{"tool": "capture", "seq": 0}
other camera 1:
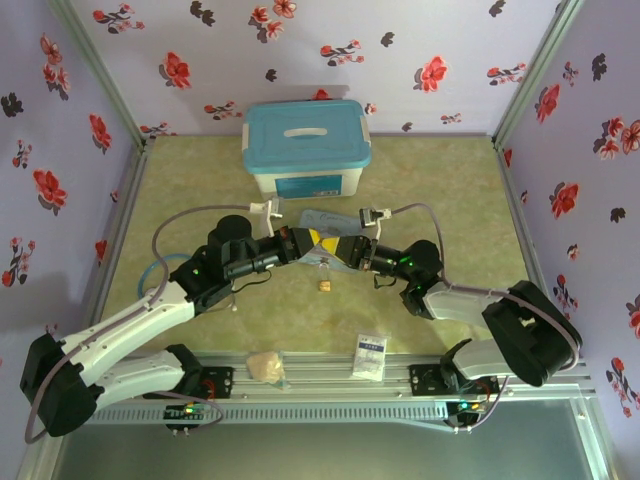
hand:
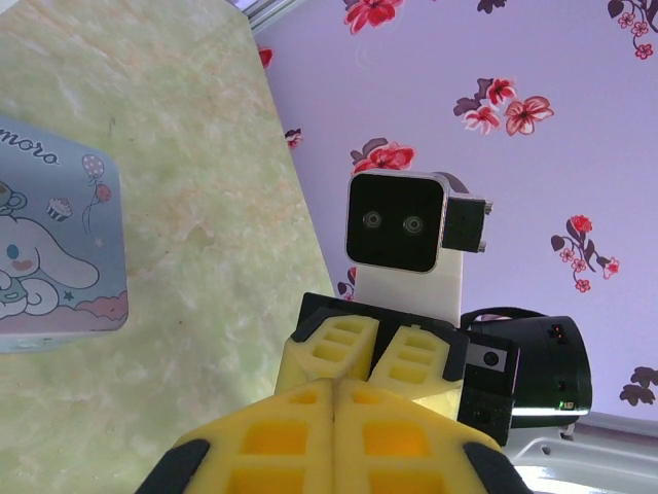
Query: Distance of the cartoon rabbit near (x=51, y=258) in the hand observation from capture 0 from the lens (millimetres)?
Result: 234
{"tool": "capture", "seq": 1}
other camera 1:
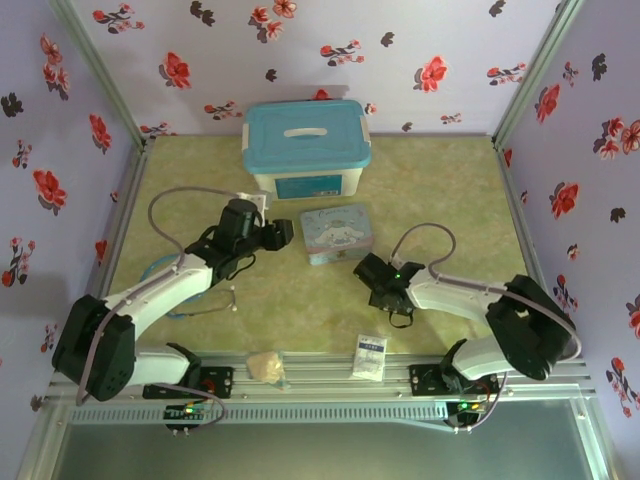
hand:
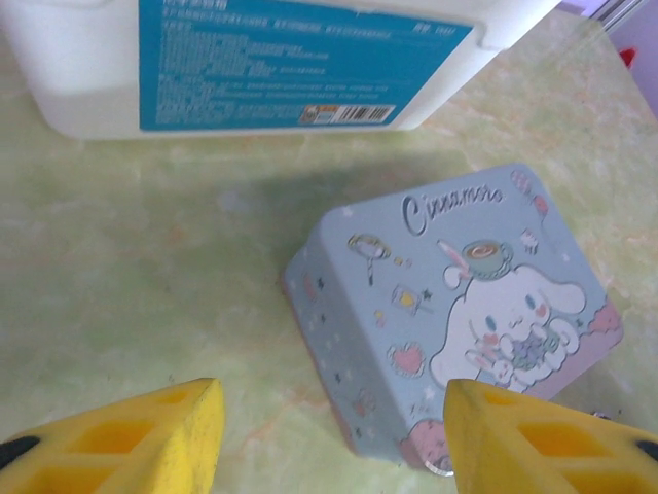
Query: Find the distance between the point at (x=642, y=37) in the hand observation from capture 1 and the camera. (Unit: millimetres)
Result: 640
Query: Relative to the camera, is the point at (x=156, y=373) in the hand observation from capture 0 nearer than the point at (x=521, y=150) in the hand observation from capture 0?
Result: Yes
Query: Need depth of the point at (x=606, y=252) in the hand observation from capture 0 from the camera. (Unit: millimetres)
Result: 602
